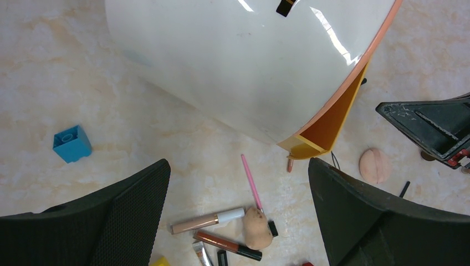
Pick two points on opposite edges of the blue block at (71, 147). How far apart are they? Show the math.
Real size ~ 4.4 cm
Edges: (64, 130), (77, 160)
Size in the image = sqrt((77 - 64)**2 + (160 - 130)**2) = 33 px
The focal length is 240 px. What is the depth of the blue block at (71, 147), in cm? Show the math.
Depth = focal length * real size / size in the image = 240 * 4.4 / 33 = 32.0 cm
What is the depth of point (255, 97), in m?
0.18
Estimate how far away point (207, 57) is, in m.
0.17
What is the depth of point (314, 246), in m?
0.37
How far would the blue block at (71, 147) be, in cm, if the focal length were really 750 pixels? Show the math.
Depth = focal length * real size / size in the image = 750 * 4.4 / 33 = 100.0 cm
